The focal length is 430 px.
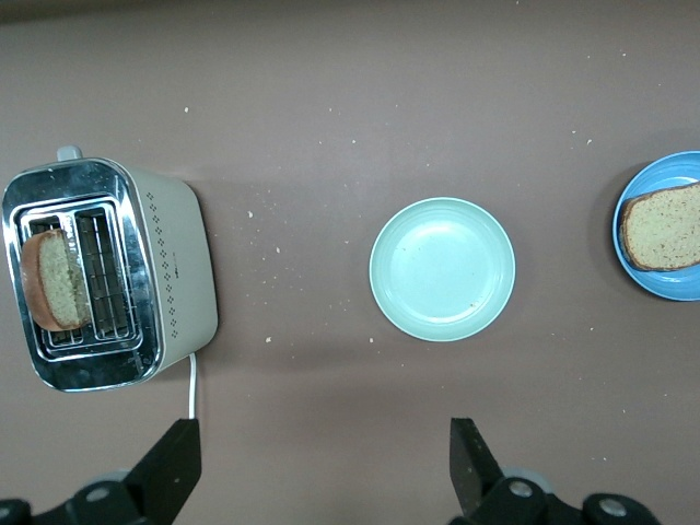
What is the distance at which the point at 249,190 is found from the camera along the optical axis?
24.02 inches

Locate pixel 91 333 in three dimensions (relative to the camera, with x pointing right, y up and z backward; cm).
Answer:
(-28.1, -7.1, -45.1)

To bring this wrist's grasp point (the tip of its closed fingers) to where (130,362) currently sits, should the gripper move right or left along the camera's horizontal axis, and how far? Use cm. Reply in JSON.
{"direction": "left", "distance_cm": 22.7}

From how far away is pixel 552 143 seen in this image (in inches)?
22.91

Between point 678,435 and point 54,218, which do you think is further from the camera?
point 678,435

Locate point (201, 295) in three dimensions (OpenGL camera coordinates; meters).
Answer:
(-0.202, -0.038, -0.563)

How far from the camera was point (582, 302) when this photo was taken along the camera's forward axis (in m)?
0.594

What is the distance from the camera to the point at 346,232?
60.6 cm

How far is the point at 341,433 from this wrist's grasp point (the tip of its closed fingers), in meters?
0.498

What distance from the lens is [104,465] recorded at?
653 millimetres

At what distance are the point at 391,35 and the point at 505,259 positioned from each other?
1.143ft

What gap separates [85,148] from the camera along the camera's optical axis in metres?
0.620

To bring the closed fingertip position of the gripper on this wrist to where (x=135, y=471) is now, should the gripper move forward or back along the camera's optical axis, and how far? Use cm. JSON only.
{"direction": "back", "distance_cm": 5.0}

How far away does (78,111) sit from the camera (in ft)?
2.023

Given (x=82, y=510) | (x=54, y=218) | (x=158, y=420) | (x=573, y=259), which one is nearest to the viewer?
(x=82, y=510)

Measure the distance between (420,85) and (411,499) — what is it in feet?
1.967

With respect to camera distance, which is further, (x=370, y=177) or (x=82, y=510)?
(x=370, y=177)

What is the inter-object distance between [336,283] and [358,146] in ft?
0.649

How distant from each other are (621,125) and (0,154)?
896 millimetres

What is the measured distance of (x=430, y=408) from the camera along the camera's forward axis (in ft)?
2.022

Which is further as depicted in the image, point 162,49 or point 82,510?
point 162,49

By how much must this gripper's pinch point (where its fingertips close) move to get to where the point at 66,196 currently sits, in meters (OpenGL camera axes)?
(-0.289, 0.136, -0.273)

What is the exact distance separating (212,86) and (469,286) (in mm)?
462

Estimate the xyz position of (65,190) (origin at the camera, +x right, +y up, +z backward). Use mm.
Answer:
(-300, 80, -437)

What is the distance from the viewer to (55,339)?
45.0 centimetres

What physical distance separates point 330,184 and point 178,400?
1.303 feet

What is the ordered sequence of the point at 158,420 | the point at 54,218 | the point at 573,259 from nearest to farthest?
the point at 54,218
the point at 573,259
the point at 158,420
